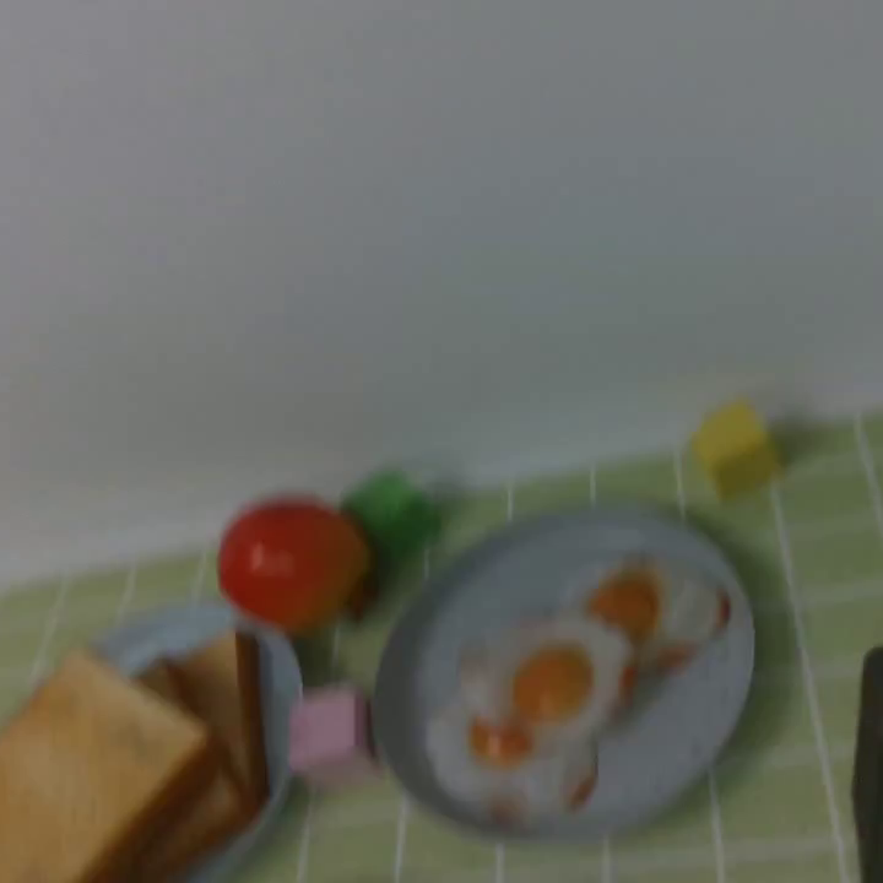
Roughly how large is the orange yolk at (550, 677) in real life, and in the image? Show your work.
True span ≈ 3.4 cm
Edge pixels: (546, 648), (558, 720)
Span in pixels = √((558 - 546)² + (720 - 648)²) = 73 px
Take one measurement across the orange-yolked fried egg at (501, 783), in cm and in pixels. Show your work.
True span ≈ 3.6 cm
Edge pixels: (490, 819), (516, 738)
Span in pixels = √((516 - 490)² + (819 - 738)²) = 85 px
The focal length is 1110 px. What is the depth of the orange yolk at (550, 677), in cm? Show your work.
Depth = focal length × true span / span in pixels = 1110 × 3.4 / 73 = 51.7 cm
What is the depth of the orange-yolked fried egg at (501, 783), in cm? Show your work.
Depth = focal length × true span / span in pixels = 1110 × 3.6 / 85 = 47.0 cm
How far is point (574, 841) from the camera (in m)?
0.47
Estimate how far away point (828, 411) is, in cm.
58.3
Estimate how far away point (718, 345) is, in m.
0.57
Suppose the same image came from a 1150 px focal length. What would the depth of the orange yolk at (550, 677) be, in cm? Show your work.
Depth = focal length × true span / span in pixels = 1150 × 3.4 / 73 = 53.6 cm
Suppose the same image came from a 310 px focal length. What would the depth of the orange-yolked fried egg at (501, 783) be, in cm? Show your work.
Depth = focal length × true span / span in pixels = 310 × 3.6 / 85 = 13.1 cm
